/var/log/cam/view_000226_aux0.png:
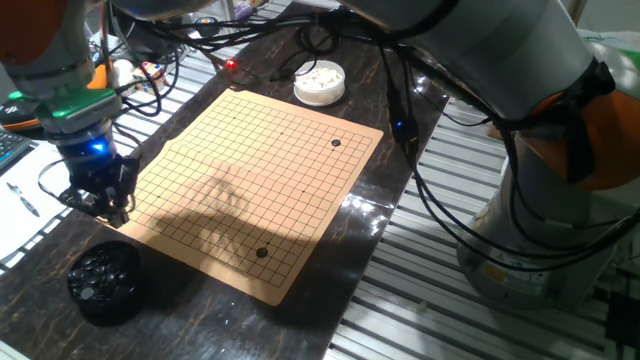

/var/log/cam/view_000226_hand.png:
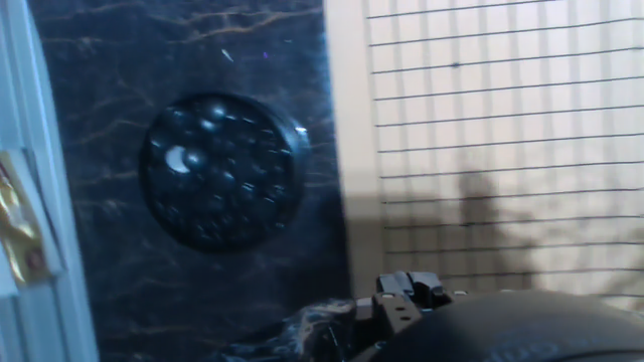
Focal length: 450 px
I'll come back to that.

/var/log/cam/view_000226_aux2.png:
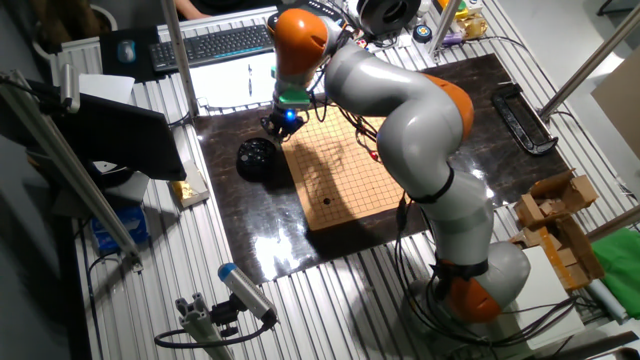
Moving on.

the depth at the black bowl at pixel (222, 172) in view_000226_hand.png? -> 37.1 cm
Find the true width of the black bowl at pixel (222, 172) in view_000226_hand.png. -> 13.2 cm
